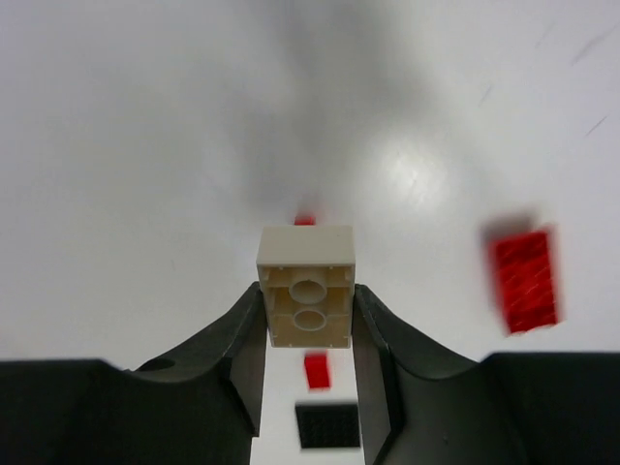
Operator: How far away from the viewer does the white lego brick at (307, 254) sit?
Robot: It's about 0.124 metres away.
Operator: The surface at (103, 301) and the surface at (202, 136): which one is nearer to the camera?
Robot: The surface at (202, 136) is nearer the lens.
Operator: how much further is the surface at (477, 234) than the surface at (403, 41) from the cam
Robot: 0.041 metres farther.
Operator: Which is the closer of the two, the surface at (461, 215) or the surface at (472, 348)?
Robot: I'd say the surface at (461, 215).
